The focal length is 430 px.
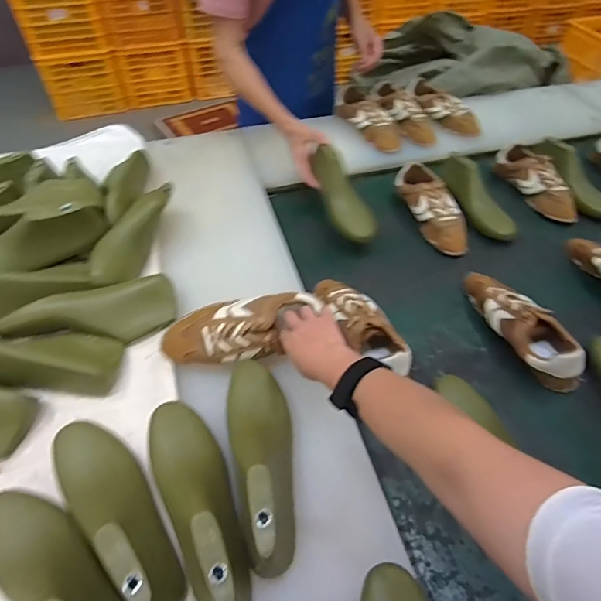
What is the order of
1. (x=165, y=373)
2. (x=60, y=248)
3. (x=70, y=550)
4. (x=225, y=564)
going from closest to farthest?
(x=225, y=564) < (x=70, y=550) < (x=165, y=373) < (x=60, y=248)

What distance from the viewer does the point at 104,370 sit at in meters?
0.635

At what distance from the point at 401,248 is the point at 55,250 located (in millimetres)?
639

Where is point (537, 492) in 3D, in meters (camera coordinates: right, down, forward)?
(0.153, 0.123, 0.288)

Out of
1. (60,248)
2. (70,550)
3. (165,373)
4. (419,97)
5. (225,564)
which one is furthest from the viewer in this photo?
(419,97)

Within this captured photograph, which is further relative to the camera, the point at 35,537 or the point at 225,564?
the point at 35,537

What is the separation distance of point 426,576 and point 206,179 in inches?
32.63

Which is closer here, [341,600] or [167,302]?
[341,600]

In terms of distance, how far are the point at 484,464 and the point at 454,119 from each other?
100.3cm

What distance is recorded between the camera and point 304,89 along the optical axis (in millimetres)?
1093

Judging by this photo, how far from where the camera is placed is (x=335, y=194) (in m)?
0.864

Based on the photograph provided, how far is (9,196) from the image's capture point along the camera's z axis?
0.815 m

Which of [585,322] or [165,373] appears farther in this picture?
[585,322]

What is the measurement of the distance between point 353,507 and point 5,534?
391 mm

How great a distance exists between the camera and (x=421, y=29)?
142.8 centimetres

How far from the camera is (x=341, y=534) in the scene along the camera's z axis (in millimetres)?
531

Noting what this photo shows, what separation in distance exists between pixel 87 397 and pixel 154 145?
25.93 inches

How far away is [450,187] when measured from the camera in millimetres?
968

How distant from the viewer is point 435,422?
350 millimetres

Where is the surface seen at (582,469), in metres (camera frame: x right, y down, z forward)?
(0.411, 0.244, 0.648)

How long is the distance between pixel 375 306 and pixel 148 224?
0.418 m

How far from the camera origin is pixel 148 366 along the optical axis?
65.2 centimetres

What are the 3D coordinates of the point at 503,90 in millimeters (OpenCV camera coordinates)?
(565, -591, 1163)
